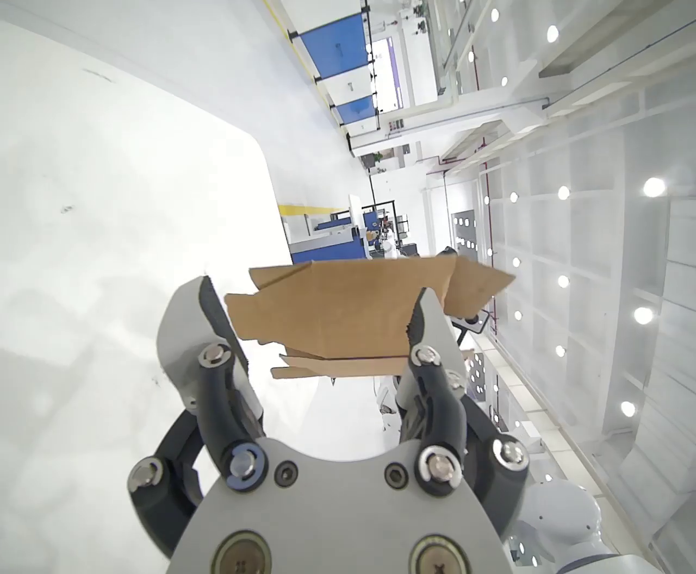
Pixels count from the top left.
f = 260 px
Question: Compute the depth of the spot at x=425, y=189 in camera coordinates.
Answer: It's roughly 821.1 centimetres from the lens.

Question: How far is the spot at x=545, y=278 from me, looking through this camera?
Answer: Roughly 758.2 centimetres from the viewpoint.

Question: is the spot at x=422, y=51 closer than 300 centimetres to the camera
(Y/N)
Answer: N

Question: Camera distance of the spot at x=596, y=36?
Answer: 416.7 centimetres or so.

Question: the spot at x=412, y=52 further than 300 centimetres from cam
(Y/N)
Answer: Y

